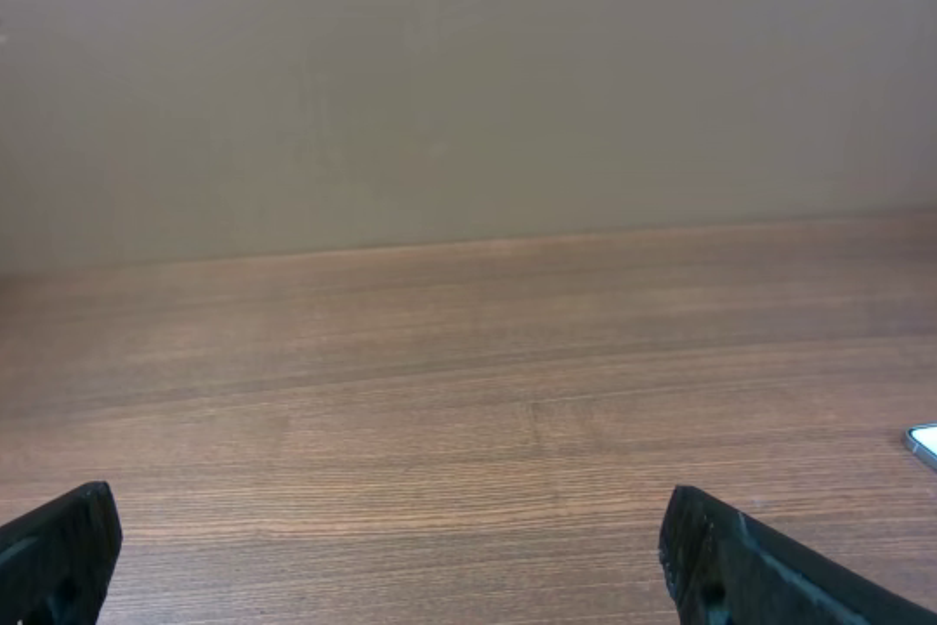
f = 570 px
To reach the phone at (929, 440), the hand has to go right.
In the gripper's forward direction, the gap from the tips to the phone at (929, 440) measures 0.178 meters.
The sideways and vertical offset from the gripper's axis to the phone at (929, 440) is 0.295 meters to the right and 0.127 meters down.
